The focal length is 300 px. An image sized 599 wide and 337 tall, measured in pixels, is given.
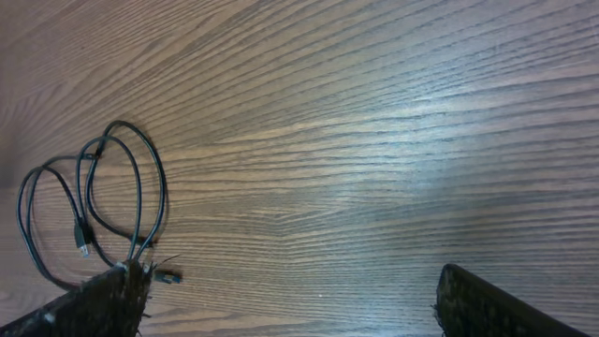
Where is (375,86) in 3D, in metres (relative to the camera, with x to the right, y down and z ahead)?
(0.058, -0.059, 0.224)

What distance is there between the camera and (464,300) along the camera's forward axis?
8.0 centimetres

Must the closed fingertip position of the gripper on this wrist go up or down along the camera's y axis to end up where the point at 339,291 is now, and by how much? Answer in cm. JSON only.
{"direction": "down", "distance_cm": 6.4}

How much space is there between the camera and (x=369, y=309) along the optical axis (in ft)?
0.76

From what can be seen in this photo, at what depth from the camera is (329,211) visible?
242 millimetres

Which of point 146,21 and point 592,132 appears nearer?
point 592,132

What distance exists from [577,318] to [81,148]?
0.50m

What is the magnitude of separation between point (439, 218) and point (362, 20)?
15.5 cm

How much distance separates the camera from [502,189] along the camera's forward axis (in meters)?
0.19

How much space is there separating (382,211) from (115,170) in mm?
306

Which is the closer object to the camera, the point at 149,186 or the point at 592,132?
the point at 592,132

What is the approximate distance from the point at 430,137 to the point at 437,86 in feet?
0.11

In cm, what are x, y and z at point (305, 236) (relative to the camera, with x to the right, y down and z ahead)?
(0.7, 5.7, 25.2)

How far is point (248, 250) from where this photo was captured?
0.28 metres

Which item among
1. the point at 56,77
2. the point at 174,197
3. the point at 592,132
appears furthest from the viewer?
the point at 56,77

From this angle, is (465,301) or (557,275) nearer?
(465,301)

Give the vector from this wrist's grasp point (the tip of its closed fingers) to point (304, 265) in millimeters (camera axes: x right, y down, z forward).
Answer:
(7, 47, 158)

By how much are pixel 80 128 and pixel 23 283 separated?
27.0 cm

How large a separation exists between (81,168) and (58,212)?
0.08m

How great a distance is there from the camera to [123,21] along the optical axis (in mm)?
341

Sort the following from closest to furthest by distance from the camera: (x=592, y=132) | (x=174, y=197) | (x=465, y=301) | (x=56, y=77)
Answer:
(x=465, y=301) < (x=592, y=132) < (x=174, y=197) < (x=56, y=77)

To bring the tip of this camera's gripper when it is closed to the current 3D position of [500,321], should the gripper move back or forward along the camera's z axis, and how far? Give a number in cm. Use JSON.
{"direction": "back", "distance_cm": 2.9}

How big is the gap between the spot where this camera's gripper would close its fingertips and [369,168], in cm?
14.7

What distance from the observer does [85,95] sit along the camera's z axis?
0.37 meters

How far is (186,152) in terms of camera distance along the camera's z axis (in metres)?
0.30

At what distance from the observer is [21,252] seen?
452 mm

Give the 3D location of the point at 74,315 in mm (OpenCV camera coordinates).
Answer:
(-47, 31, 63)
